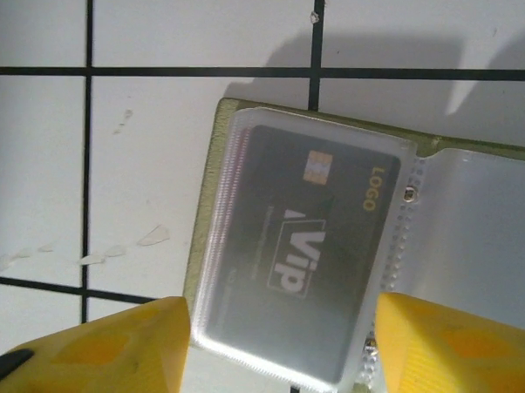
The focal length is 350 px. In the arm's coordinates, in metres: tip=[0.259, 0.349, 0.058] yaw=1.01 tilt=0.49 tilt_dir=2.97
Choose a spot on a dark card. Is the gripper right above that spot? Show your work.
Dark card: pixel (309, 227)
Where the gripper would land: (299, 279)
Gap right in the picture ≈ 0.004 m
Gap up in the picture ≈ 0.020 m
Picture right, in the arm's axes = (cos(yaw), sin(yaw)) = (cos(1.01), sin(1.01)) = (0.532, 0.847)
Picture up, in the arm's axes = (-sin(yaw), cos(yaw)) = (-0.847, 0.532)
Move = gap right × picture right + gap up × picture up = 0.004 × (0.532, 0.847) + 0.020 × (-0.847, 0.532) = (-0.015, 0.014) m
Goal = tip + move = (0.259, 0.349) + (-0.015, 0.014) = (0.244, 0.363) m
Length of the move = √((-0.015)² + 0.014²) = 0.021 m
Lined up (within 0.02 m)? 0.021 ≥ 0.02, so no
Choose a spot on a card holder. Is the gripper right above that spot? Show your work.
Card holder: pixel (466, 237)
Where the gripper would land: (299, 279)
Gap right in the picture ≈ 0.060 m
Gap up in the picture ≈ 0.014 m
Picture right, in the arm's axes = (cos(yaw), sin(yaw)) = (cos(1.01), sin(1.01)) = (0.532, 0.847)
Picture up, in the arm's axes = (-sin(yaw), cos(yaw)) = (-0.847, 0.532)
Move = gap right × picture right + gap up × picture up = 0.060 × (0.532, 0.847) + 0.014 × (-0.847, 0.532) = (0.020, 0.058) m
Goal = tip + move = (0.259, 0.349) + (0.020, 0.058) = (0.279, 0.407) m
Length of the move = √(0.020² + 0.058²) = 0.061 m
Lined up (within 0.02 m)? 0.061 ≥ 0.02, so no
